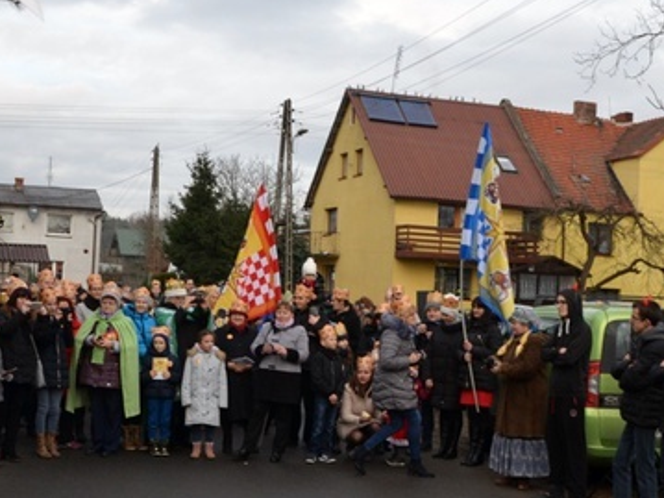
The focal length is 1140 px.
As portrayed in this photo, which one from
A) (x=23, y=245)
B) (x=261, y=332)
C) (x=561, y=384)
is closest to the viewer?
(x=561, y=384)

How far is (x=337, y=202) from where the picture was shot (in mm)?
53830

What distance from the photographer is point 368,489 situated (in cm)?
1166

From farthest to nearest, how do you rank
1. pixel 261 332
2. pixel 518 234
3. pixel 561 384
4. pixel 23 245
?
pixel 23 245
pixel 518 234
pixel 261 332
pixel 561 384

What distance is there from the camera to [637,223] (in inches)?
1576

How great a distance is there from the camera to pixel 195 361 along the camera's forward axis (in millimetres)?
13682

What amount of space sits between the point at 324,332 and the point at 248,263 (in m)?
1.88

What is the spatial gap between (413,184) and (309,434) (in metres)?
33.9

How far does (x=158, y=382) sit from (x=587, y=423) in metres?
5.12

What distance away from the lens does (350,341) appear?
15.2 metres

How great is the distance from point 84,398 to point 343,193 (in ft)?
129

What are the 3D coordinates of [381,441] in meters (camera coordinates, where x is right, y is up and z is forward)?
(0.58, -2.24, 13.26)

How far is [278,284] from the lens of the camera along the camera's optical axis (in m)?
15.2

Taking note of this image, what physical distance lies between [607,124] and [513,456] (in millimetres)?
44765

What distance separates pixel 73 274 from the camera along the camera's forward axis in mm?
73691

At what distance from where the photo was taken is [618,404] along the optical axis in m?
11.2

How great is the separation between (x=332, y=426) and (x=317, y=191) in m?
43.0

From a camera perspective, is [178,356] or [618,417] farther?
[178,356]

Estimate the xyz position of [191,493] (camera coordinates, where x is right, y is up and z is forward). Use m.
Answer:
(-1.35, -2.36, 11.03)

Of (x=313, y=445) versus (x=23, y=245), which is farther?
(x=23, y=245)

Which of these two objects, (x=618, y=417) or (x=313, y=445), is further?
(x=313, y=445)

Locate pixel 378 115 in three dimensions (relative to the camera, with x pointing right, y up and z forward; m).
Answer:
(2.04, 5.85, 50.19)

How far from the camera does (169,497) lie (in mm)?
10807
